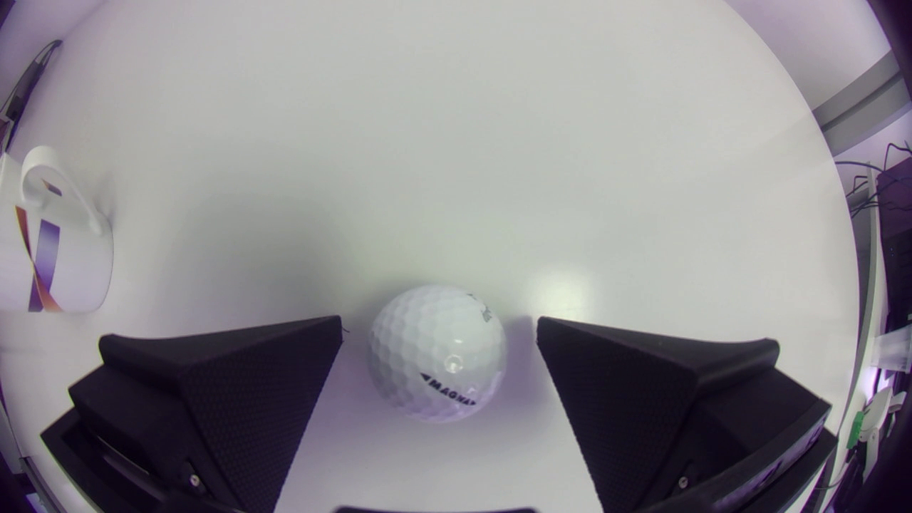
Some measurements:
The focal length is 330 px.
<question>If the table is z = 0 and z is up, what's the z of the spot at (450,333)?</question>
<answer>~0.038 meters</answer>
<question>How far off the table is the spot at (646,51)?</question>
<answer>~0.000 meters</answer>
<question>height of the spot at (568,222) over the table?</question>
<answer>~0.000 meters</answer>
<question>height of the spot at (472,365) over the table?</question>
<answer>~0.037 meters</answer>
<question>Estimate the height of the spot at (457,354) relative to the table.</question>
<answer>~0.038 meters</answer>
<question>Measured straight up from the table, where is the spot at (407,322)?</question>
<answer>~0.035 meters</answer>
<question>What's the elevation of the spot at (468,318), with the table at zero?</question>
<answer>~0.035 meters</answer>
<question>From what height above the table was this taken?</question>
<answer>~0.125 meters</answer>
